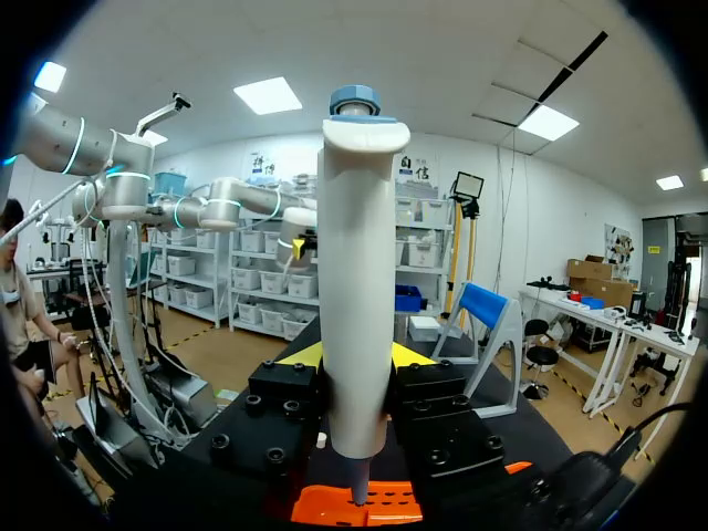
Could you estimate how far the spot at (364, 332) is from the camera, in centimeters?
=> 8.0
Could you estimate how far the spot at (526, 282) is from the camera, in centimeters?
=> 251.5
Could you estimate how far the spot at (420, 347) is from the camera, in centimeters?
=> 79.0
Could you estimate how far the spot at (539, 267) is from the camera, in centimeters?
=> 248.6
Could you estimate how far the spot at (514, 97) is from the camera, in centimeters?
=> 143.4
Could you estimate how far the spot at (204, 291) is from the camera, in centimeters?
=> 268.2
